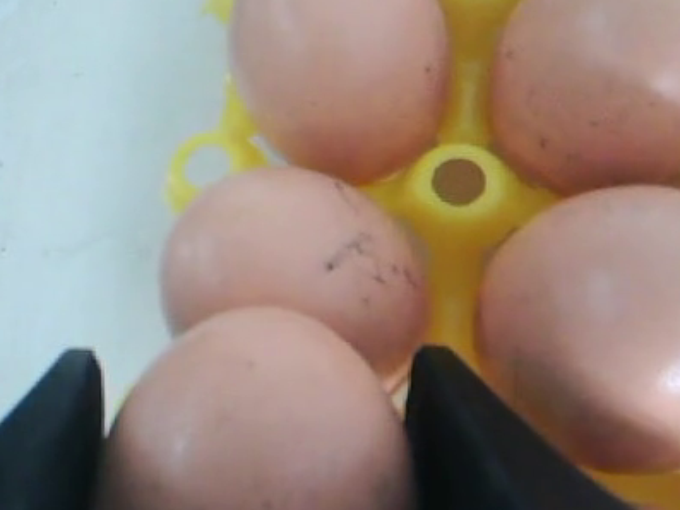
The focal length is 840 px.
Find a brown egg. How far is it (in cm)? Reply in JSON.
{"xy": [254, 509], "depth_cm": 8.6}
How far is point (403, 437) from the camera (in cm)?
10.3
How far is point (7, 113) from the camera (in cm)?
24.2
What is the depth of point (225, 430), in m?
0.089
